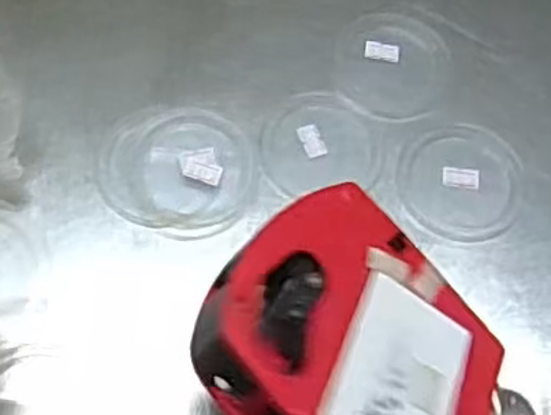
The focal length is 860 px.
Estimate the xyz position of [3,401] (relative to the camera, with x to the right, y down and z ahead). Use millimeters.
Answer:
(-141, 100, 440)

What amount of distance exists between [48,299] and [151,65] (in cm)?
16.1

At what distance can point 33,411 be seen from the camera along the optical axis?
0.439m

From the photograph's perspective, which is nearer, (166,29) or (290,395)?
(290,395)

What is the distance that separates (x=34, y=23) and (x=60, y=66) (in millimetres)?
40

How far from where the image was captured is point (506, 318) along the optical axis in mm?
483

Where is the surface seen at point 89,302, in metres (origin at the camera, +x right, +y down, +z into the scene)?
(-0.101, 0.051, 0.464)

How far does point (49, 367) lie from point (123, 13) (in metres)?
0.236

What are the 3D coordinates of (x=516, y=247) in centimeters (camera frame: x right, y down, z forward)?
(13.5, 2.2, 50.2)

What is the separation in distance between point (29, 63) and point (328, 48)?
0.624 feet

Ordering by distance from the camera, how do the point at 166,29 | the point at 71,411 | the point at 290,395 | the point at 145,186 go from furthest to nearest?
the point at 166,29 > the point at 145,186 > the point at 71,411 > the point at 290,395

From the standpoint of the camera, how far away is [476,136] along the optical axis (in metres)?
0.526

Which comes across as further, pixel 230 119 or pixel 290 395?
pixel 230 119

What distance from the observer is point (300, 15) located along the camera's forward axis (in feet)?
1.835

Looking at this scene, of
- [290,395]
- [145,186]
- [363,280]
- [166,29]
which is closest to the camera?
[290,395]

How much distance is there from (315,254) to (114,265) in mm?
134

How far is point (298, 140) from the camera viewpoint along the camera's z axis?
516 millimetres

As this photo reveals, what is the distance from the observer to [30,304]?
1.506ft

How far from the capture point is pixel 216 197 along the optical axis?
0.490 meters

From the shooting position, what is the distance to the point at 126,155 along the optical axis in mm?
497

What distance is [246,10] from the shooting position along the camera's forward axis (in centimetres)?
55.9

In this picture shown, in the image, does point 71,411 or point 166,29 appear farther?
point 166,29

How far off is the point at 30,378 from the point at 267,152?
185 millimetres
